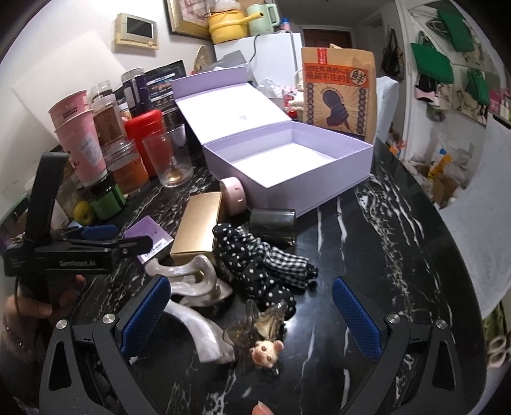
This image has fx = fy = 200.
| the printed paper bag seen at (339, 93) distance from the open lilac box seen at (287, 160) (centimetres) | 18.2 |
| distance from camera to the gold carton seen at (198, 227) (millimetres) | 198 |
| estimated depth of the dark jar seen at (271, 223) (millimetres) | 183 |
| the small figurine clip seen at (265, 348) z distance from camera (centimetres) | 10.4 |
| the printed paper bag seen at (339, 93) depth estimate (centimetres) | 30.6 |
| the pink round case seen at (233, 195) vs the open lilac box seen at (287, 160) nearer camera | pink round case |
